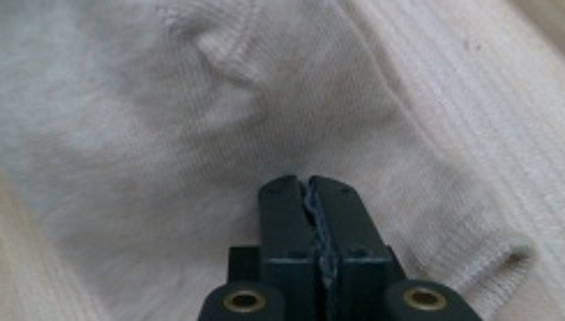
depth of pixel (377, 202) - 10cm
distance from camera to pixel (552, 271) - 11cm
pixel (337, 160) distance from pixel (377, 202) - 1cm
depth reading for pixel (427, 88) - 13cm
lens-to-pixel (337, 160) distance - 10cm
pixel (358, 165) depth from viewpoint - 10cm
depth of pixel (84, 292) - 12cm
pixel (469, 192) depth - 10cm
